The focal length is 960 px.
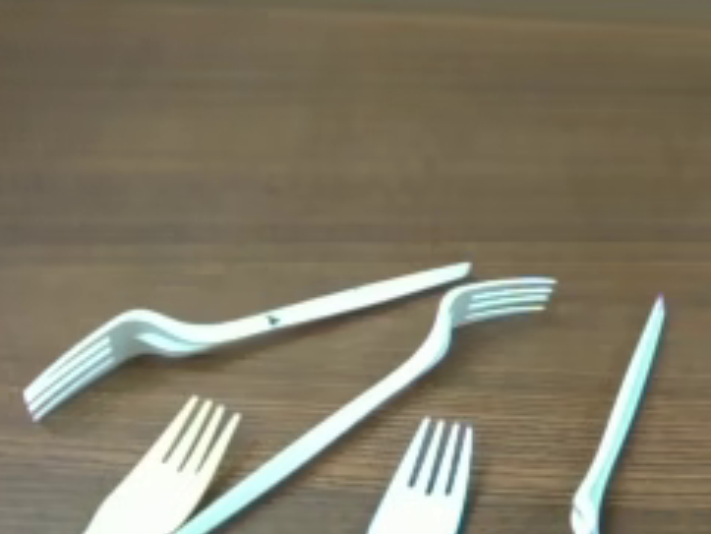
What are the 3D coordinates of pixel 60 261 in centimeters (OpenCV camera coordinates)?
(-11.6, -0.2, 42.3)

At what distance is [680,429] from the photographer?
314 millimetres

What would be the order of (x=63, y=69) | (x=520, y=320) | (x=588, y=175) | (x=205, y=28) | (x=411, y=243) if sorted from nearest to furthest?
1. (x=520, y=320)
2. (x=411, y=243)
3. (x=588, y=175)
4. (x=63, y=69)
5. (x=205, y=28)

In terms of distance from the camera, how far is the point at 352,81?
1.771ft

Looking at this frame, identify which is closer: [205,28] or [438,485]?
[438,485]

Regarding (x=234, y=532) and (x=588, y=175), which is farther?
(x=588, y=175)

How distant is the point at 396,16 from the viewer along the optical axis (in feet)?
1.997

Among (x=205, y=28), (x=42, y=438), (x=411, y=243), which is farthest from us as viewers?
(x=205, y=28)

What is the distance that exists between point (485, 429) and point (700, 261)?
13.4 cm

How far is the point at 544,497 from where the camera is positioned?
297 mm

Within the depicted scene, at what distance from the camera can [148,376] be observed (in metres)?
0.360

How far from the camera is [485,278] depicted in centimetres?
39.1

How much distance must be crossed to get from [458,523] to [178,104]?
31.4 cm

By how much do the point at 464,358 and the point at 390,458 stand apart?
54 millimetres

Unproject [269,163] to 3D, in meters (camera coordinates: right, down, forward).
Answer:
(-0.038, -0.049, 0.474)

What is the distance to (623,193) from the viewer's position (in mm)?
432

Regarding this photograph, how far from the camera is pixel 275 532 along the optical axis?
0.976 feet

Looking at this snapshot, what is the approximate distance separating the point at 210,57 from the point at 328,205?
17.3cm

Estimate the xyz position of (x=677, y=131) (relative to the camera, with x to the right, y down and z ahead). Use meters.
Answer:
(0.166, -0.071, 0.478)

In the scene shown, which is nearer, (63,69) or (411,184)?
(411,184)

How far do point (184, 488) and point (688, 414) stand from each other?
0.550ft

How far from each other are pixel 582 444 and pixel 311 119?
10.08 inches

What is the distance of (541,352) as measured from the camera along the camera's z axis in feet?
1.152
